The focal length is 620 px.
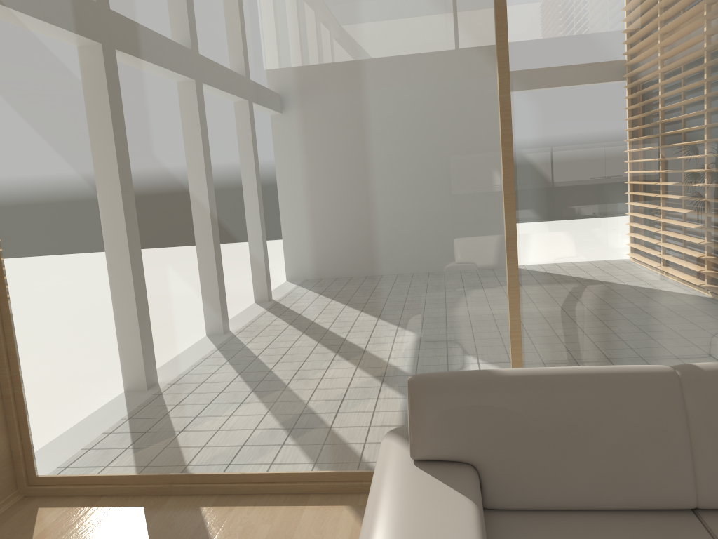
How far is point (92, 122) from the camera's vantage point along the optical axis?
119 inches

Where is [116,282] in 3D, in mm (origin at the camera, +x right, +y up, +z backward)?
(-1217, -65, -3123)

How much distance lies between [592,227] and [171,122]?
6.59 feet

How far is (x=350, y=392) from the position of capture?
3048 mm

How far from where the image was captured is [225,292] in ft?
10.0

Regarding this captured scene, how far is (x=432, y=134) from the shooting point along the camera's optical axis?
111 inches

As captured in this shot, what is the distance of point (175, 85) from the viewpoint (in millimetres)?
2937

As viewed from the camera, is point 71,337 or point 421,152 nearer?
point 421,152

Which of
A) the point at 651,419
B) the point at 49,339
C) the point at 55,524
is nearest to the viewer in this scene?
the point at 651,419

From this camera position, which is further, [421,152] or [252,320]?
[252,320]

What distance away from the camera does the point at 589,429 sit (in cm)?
201

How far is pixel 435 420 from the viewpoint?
2091mm

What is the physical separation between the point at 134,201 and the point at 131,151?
0.24 m

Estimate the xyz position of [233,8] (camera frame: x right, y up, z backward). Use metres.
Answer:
(-0.57, 1.19, -2.85)

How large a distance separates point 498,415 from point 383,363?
3.30 feet

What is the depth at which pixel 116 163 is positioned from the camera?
303cm

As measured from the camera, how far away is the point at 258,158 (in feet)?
9.63

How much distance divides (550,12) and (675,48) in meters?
0.54

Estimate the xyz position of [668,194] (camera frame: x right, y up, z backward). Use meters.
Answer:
(1.34, 0.32, -2.70)

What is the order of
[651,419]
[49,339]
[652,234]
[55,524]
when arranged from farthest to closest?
[49,339] → [55,524] → [652,234] → [651,419]

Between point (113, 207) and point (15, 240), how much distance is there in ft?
1.85

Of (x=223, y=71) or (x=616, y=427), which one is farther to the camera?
(x=223, y=71)

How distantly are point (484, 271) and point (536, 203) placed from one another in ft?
1.25
